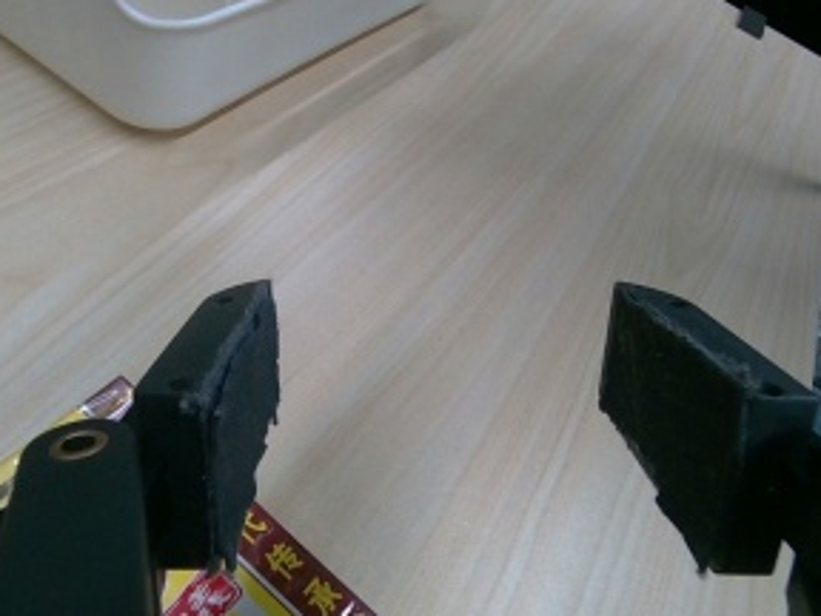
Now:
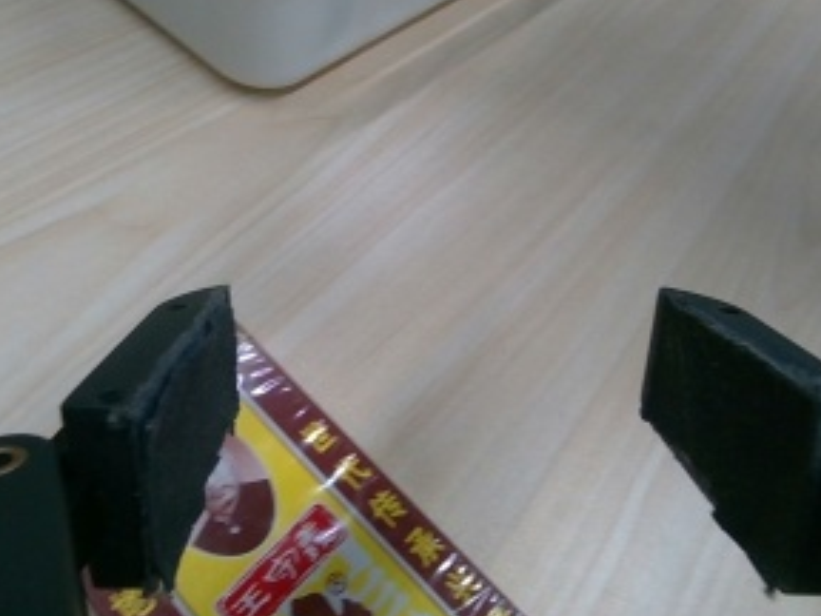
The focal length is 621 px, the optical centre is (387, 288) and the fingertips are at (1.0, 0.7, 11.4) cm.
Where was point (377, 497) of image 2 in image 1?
[273, 550]
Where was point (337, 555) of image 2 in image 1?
[232, 615]
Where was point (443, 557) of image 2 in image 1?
[341, 606]
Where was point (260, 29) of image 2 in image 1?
[152, 71]
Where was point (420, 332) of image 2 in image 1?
[316, 375]
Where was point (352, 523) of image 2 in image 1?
[246, 580]
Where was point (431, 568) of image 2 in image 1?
out of view
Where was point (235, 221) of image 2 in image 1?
[124, 267]
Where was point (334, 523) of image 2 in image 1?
[229, 582]
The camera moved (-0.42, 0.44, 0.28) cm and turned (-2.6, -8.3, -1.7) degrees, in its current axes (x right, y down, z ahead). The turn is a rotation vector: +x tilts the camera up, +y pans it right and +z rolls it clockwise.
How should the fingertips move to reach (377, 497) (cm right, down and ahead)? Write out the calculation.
Same point in image 1: (273, 550)
Lens distortion: small
Corrected for the turn = (273, 550) rotated by (2.6, 8.3, 1.7) degrees = (358, 511)
Shift in x = 358 − 377 = -19 px
Pixels from centre = 358 − 387 = -29 px
Depth = (focal length × move right − pixels from centre × move ahead) ÷ shift = (621 × (-0.42) − (-29) × 0.28) ÷ (-19) = (-260.82 − (-8.12)) ÷ (-19) = -252.7 ÷ (-19) = 13.3 cm
Right of the camera = (x − centre x) × depth ÷ focal length = (377 − 387) × 13.3 ÷ 621 = -0.2 cm
Down from the camera = (y − centre y) × depth ÷ focal length = (497 − 288) × 13.3 ÷ 621 = 4.5 cm
From the fingertips = (right, down, depth) − fingertips = (-0.2, 4.5, 13.3) − (1.0, 0.7, 11.4) = (-1.2, 3.8, 1.9) cm
Between the fingers? no
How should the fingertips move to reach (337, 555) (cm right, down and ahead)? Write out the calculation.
Same point in image 1: (232, 615)
Lens distortion: small
Corrected for the turn = (232, 615) rotated by (2.6, 8.3, 1.7) degrees = (318, 569)
Shift in x = 318 − 337 = -19 px
Pixels from centre = 318 − 387 = -69 px
Depth = (focal length × move right − pixels from centre × move ahead) ÷ shift = (621 × (-0.42) − (-69) × 0.28) ÷ (-19) = (-260.82 − (-19.32)) ÷ (-19) = -241.5 ÷ (-19) = 12.7 cm
Right of the camera = (x − centre x) × depth ÷ focal length = (337 − 387) × 12.7 ÷ 621 = -1.0 cm
Down from the camera = (y − centre y) × depth ÷ focal length = (555 − 288) × 12.7 ÷ 621 = 5.5 cm
From the fingertips = (right, down, depth) − fingertips = (-1.0, 5.5, 12.7) − (1.0, 0.7, 11.4) = (-2.0, 4.8, 1.3) cm
Between the fingers? no
